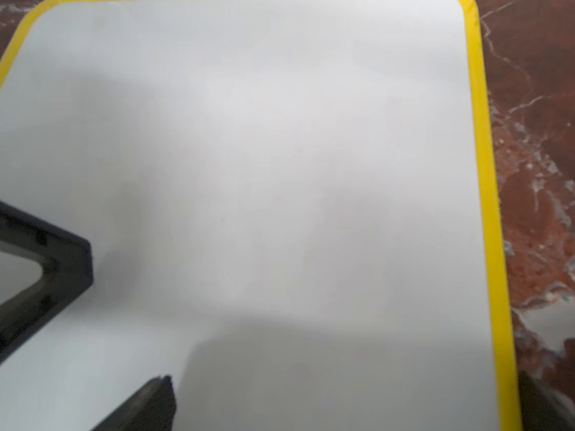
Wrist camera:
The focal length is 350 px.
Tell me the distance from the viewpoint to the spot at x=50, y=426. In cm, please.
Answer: About 12.4 cm from the camera.
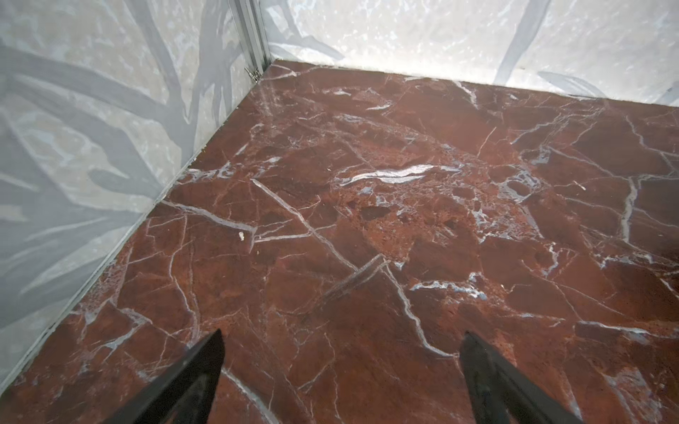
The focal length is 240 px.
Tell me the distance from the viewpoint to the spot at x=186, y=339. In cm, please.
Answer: About 16.8 cm from the camera.
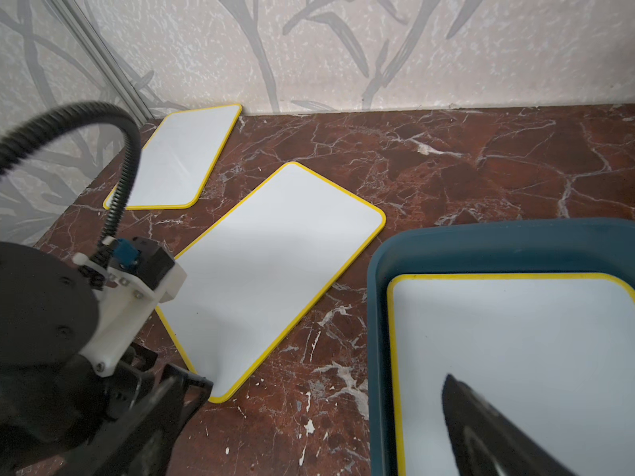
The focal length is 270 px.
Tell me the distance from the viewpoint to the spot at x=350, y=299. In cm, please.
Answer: About 31.7 cm from the camera.
